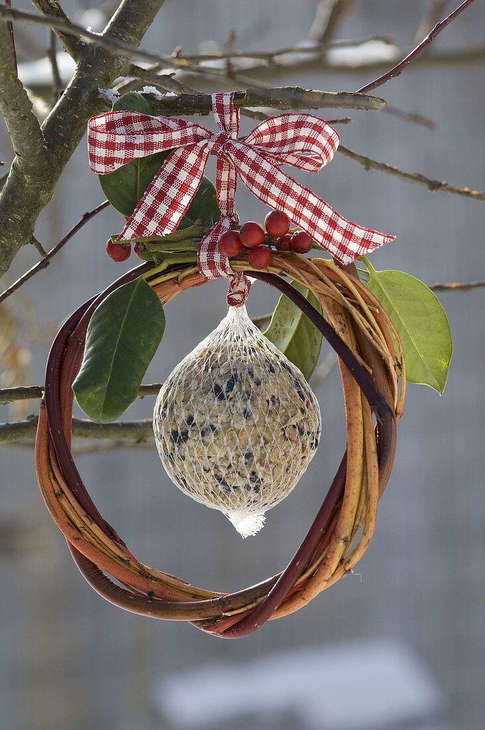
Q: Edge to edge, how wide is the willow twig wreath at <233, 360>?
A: 153 millimeters
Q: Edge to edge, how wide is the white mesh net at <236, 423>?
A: 67 millimeters
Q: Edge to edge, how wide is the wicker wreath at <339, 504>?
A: 148 millimeters
